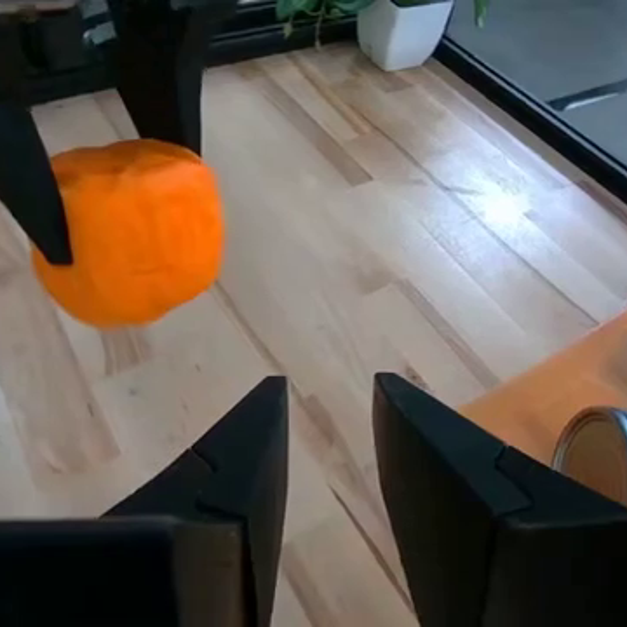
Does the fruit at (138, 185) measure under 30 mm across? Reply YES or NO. NO
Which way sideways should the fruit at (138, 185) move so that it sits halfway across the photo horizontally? right
